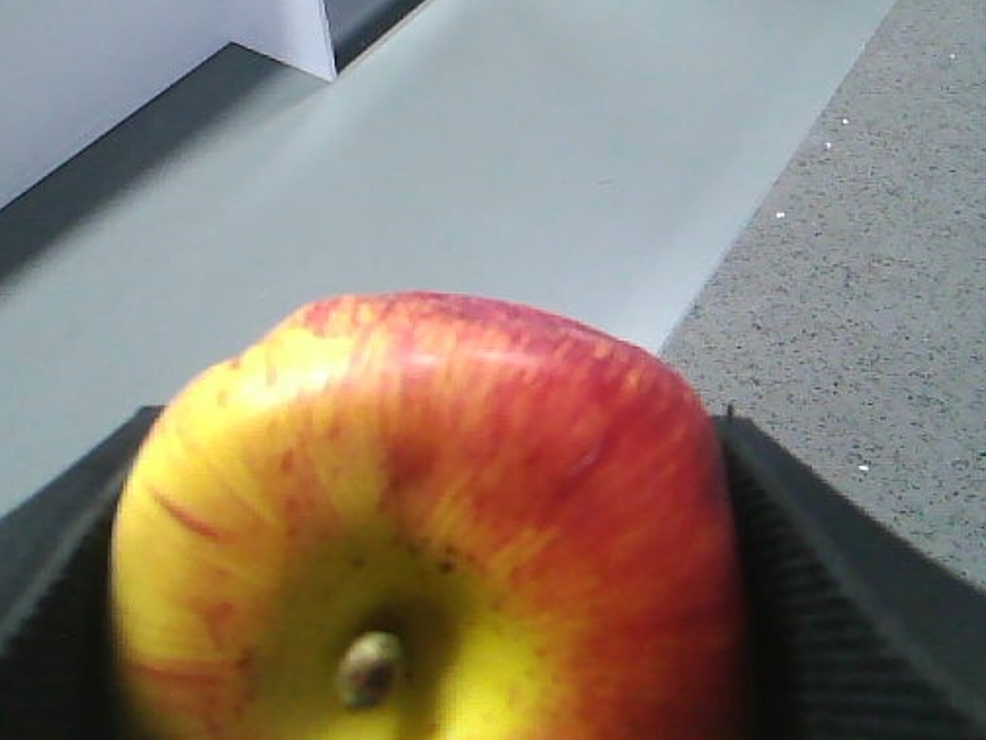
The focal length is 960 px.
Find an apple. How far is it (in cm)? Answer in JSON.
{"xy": [433, 515], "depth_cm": 8.8}
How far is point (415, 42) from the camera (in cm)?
229.5
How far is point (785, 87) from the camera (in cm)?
209.8
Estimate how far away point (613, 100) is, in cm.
210.0
